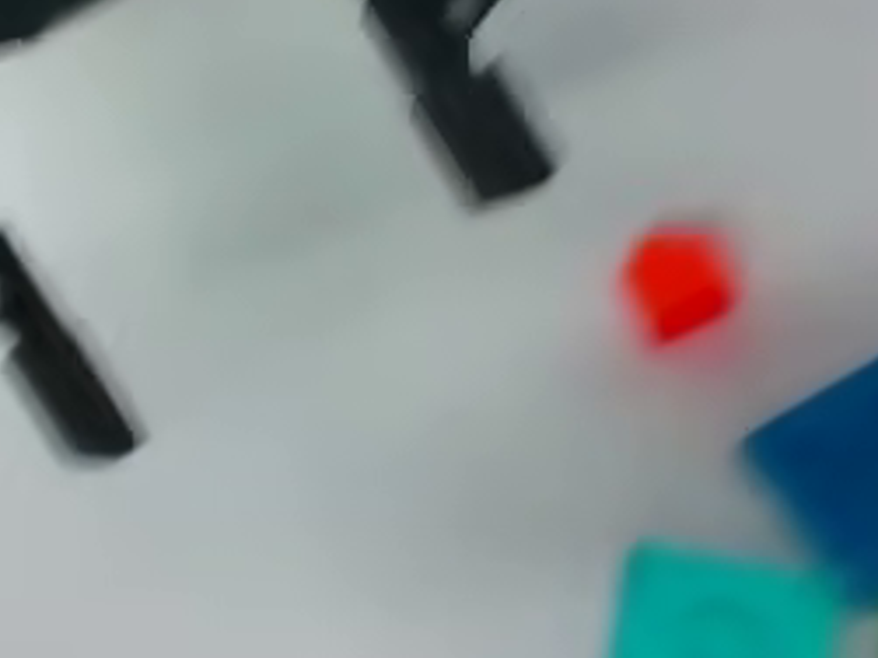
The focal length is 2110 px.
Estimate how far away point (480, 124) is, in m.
0.278
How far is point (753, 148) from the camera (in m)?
0.362
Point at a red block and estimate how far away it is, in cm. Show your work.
Position in the image: (683, 267)
Opposite edges: (655, 229), (702, 323)
Apparent size = sqrt((702 - 655)^2 + (323 - 229)^2) = 105 px
Actual size ≈ 1.7 cm
Depth = focal length * actual size / apparent size = 2110 * 1.7 / 105 = 34.2 cm
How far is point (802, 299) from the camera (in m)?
0.348
